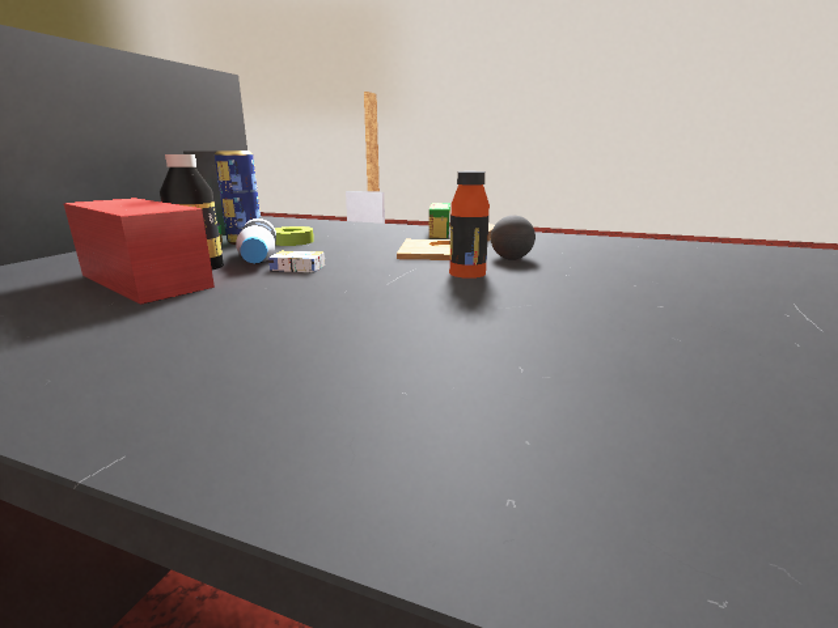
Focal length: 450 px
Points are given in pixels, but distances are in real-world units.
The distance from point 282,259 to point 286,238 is 16 cm.
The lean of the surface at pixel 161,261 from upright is 0 degrees.
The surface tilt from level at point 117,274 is 90 degrees.
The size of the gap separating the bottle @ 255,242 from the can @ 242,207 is 5 cm.
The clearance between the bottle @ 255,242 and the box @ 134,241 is 6 cm.
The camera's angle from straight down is 70 degrees.
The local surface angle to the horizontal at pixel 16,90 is 90 degrees.
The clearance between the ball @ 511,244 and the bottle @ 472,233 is 5 cm.
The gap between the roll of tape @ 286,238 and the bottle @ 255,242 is 3 cm.
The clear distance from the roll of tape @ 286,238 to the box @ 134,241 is 17 cm.
